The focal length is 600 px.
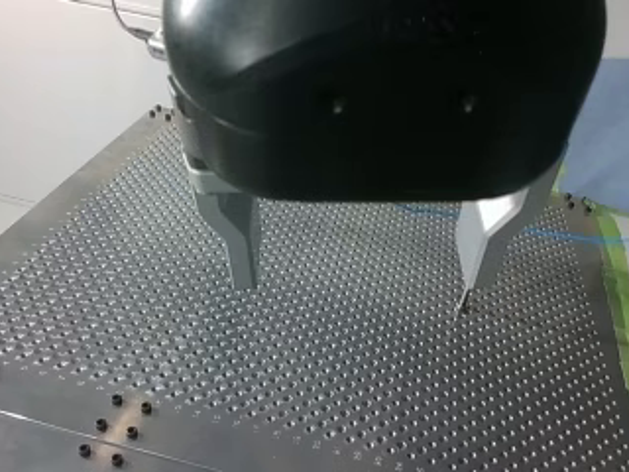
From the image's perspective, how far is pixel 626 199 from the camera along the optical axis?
119.7cm

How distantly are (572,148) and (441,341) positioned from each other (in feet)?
2.524

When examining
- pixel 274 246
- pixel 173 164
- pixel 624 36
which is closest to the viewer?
pixel 274 246

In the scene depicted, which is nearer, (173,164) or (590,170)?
(173,164)

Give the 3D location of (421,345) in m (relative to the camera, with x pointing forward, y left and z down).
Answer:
(0.699, -0.126, 0.129)

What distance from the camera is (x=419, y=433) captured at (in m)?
0.593

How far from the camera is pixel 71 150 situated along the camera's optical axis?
5.924ft

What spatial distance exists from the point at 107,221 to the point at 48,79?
1066 millimetres

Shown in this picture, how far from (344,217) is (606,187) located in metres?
0.630

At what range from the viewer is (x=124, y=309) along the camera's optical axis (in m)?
0.681

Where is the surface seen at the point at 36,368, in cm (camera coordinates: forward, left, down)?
(59.4, 27.7, 13.2)

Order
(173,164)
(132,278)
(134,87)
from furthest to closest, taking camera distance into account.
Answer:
(134,87) → (173,164) → (132,278)

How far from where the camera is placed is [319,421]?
0.588 meters

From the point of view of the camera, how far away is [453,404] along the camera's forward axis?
2.073ft

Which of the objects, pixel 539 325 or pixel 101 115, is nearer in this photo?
pixel 539 325

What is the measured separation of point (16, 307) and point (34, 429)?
0.173 m

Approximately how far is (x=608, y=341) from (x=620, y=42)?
1.056 metres

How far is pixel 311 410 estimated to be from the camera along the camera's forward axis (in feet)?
1.960

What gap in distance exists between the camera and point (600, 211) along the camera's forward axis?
3.439 feet

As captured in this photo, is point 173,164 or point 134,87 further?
point 134,87

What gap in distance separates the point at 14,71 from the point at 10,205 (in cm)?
46.9

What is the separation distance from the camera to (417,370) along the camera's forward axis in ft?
2.183

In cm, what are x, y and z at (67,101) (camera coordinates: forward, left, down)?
(171.2, 69.9, -38.1)
